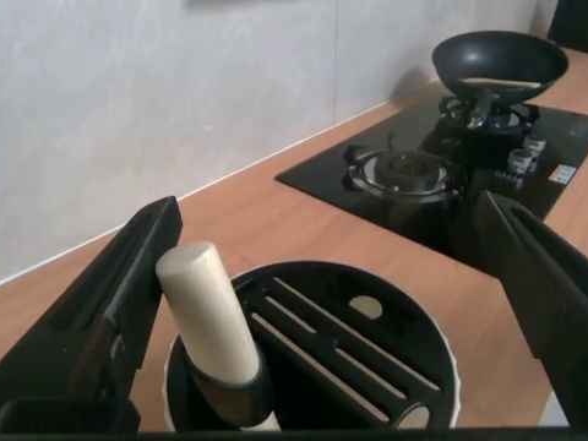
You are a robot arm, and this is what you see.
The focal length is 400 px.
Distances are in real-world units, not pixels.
Prompt: Length of the straight line joining pixel (417, 403) and pixel (417, 174)?
Response: Around 49.4cm, point to point.

Prompt: Which one's nearer, pixel (382, 224) or pixel (569, 102)?
Response: The nearer one is pixel (382, 224).

Prompt: Range to pixel (283, 79)?
Response: 69.9cm.

Prompt: From the camera, how far is pixel (401, 157)?
Response: Close to 66.4cm.

Prompt: Tell me how far into the scene pixel (417, 403) sits, measured from the camera.
Response: The camera is 17.4cm from pixel (417, 403).

